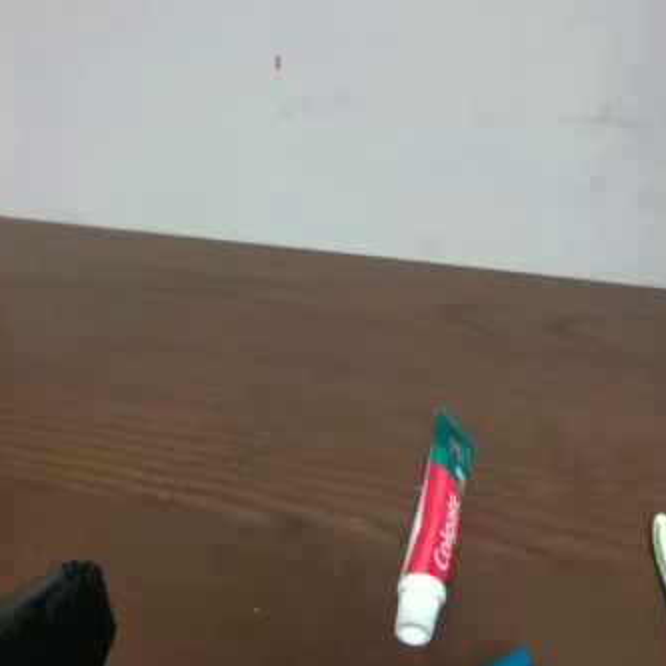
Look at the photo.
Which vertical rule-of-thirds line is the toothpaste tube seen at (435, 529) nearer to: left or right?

right

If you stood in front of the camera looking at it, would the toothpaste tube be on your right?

no

